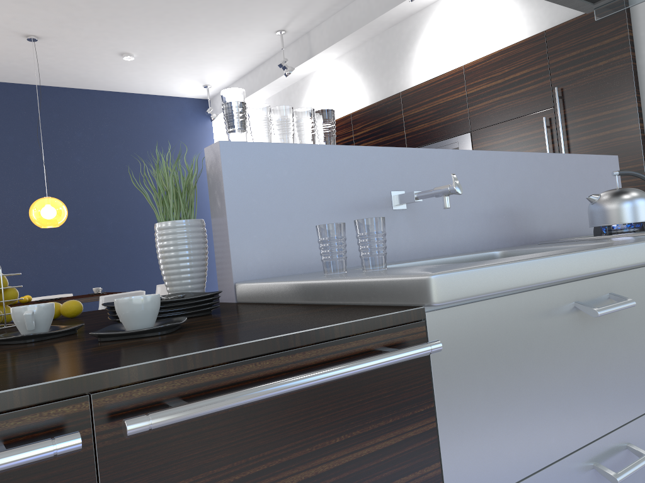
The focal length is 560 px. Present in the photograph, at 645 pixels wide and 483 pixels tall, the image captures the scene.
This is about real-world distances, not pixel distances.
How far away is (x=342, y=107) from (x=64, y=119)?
3718 millimetres

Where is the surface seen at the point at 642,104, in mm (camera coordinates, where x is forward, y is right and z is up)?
(3832, 2197, 940)

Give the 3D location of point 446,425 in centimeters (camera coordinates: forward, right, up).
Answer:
(96, 21, -32)

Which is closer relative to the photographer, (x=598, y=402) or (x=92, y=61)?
(x=598, y=402)

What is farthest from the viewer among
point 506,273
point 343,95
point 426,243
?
point 343,95

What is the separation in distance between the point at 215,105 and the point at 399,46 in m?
3.68

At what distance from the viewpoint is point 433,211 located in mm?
2001

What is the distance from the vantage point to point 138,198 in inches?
307

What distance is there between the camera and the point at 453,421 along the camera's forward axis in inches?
38.1

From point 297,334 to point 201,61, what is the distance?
6740mm

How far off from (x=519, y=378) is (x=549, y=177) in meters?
1.59

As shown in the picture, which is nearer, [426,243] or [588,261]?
[588,261]

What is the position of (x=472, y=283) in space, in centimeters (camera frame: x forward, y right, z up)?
(99, 26, -7)

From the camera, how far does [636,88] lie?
382cm

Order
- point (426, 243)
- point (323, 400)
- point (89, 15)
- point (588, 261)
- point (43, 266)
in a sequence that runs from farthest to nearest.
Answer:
point (43, 266) > point (89, 15) > point (426, 243) > point (588, 261) > point (323, 400)

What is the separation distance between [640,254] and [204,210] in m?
7.46

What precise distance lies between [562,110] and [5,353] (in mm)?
4238

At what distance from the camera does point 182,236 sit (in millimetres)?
1583

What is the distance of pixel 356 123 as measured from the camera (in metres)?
6.19

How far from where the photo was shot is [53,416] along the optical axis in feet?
1.99

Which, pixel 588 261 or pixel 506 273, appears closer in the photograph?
pixel 506 273

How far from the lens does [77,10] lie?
17.3ft

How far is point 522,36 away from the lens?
4.53 m
